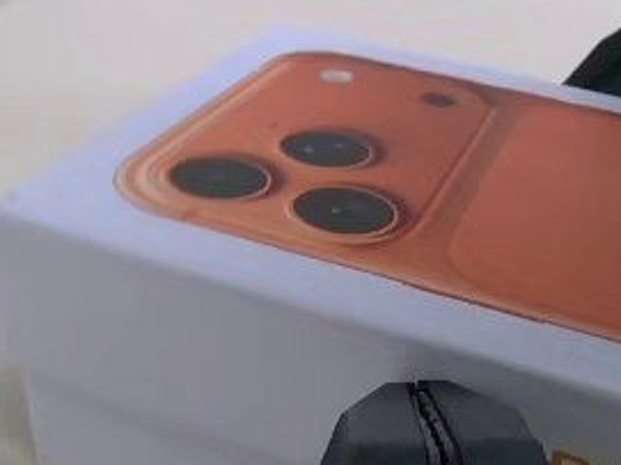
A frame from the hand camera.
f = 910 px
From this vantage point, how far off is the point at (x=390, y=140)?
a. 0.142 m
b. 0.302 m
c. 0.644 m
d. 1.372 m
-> a.
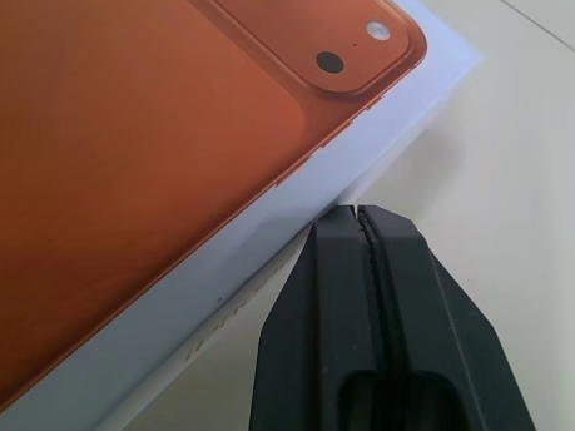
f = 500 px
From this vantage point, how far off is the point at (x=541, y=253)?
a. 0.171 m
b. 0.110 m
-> a.
